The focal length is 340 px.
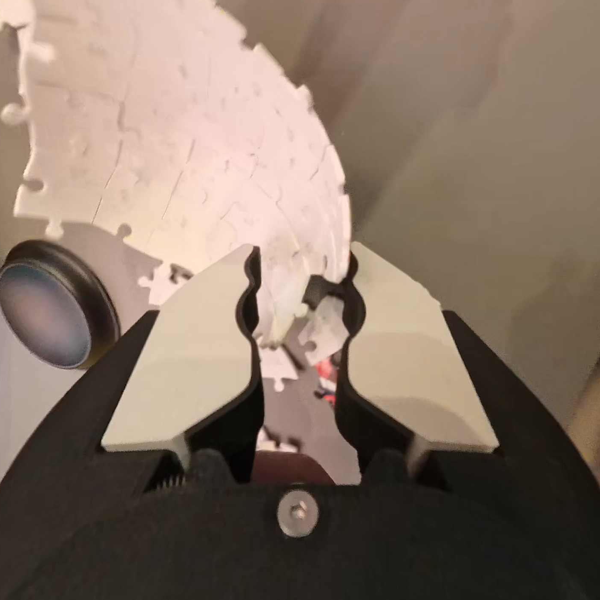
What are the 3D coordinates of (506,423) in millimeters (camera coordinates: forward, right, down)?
(67, 39, 23)

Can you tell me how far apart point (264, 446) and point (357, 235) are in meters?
0.137

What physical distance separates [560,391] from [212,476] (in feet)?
0.475

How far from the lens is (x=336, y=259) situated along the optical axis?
9.8 cm

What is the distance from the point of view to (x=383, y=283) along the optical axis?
10.2 cm

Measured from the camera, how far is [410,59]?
108 mm

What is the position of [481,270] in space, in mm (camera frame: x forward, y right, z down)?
(131, 70, -12)

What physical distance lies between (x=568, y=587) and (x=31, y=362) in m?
0.313

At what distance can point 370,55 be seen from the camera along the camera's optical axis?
0.111 m

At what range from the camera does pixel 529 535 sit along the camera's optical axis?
0.173 feet

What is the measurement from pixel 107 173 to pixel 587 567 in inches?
6.39

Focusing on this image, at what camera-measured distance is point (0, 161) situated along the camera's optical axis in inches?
7.25

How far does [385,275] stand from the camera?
10.6 cm

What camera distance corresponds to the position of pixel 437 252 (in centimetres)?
13.3

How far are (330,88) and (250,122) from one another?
0.036 m

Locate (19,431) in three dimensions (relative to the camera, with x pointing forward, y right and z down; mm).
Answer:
(307, -242, 111)

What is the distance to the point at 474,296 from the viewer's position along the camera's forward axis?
13.6 cm
